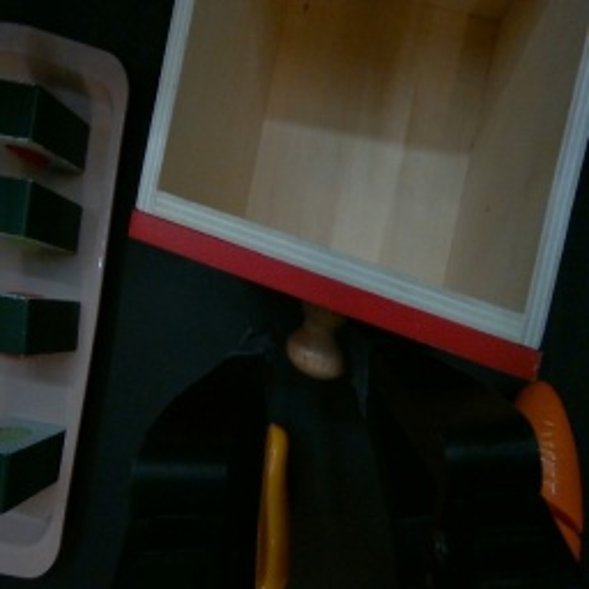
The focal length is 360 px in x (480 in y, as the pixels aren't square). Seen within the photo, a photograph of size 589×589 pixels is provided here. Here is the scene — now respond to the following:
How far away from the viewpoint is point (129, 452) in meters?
0.224

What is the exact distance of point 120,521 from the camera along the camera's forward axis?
0.225 m

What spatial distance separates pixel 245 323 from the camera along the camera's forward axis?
21.9 cm

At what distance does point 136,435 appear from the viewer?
0.736 feet
